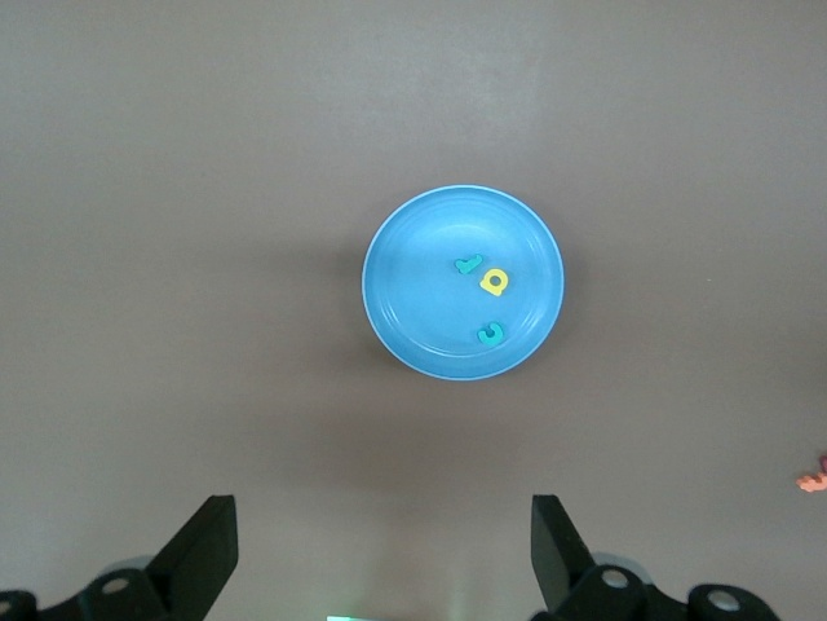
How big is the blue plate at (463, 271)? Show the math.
Real size ≈ 19.7 cm
Edges: (362, 282), (562, 282)
Apparent size = 562 − 362 = 200 px
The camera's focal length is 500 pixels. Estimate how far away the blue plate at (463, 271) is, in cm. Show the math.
Distance = focal length × real size / apparent size = 500 × 19.7 / 200 = 49.2 cm
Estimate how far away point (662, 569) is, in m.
0.617
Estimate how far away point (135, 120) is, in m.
0.480
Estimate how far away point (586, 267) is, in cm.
51.0
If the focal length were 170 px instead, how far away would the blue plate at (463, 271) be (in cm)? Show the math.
Distance = focal length × real size / apparent size = 170 × 19.7 / 200 = 16.7 cm
